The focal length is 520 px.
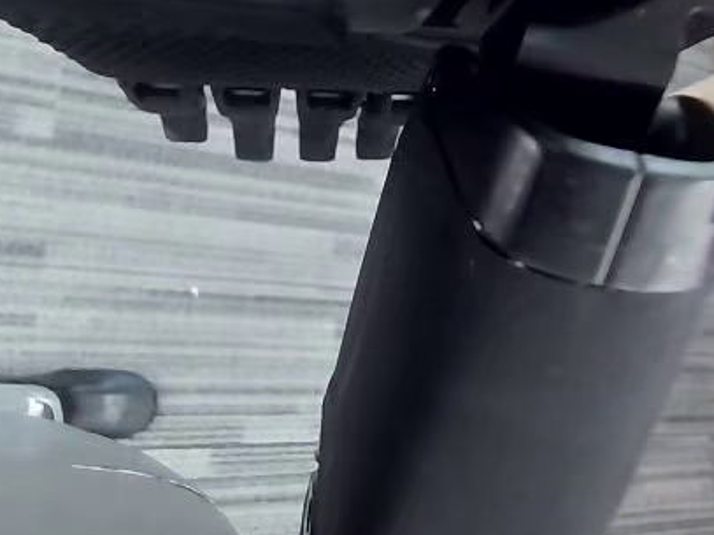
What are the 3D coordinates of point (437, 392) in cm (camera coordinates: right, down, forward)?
(0.8, 1.2, 5.3)

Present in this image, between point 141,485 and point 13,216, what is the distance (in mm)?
521

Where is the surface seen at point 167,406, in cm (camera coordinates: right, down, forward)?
(-20.7, 15.1, 57.4)

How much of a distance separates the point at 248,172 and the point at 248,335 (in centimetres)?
19.8

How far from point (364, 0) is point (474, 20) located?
1.2 cm

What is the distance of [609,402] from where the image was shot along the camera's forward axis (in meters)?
0.053

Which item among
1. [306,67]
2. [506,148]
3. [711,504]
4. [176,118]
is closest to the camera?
[506,148]

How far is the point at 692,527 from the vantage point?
2.765 ft

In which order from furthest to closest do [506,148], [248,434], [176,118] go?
[248,434], [176,118], [506,148]

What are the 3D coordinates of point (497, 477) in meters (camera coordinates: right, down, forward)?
(0.014, 0.021, 0.056)

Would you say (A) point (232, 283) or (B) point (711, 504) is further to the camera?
(B) point (711, 504)

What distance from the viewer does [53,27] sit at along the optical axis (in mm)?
56

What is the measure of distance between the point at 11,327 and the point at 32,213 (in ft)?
0.394

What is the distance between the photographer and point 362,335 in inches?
2.40

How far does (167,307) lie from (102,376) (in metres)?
0.095

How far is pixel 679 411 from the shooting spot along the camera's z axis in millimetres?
864

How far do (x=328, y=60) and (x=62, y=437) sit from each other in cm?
16.0

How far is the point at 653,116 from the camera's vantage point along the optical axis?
0.175ft

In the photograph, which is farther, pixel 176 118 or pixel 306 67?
pixel 176 118

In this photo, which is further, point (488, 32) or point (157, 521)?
point (157, 521)

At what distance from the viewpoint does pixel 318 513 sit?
7.2 cm

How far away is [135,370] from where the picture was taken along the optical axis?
1.859 ft

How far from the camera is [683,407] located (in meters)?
0.869
